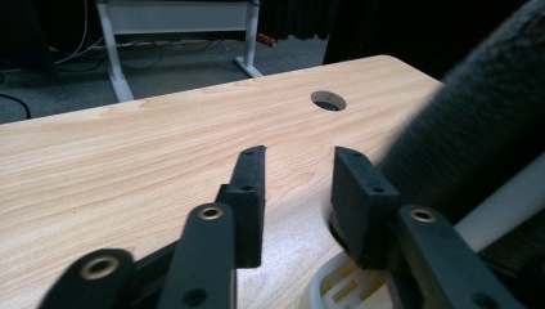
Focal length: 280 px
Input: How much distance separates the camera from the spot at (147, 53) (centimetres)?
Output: I'd say 166.4 centimetres.
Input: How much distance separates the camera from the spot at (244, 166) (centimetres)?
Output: I'd say 9.0 centimetres.
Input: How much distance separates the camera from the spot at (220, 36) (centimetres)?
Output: I'd say 190.7 centimetres.
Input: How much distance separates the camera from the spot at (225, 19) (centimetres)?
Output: I'd say 149.8 centimetres.
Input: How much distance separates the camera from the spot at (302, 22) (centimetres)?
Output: I'd say 221.9 centimetres.
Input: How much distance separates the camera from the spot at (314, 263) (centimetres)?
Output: I'd say 20.4 centimetres.
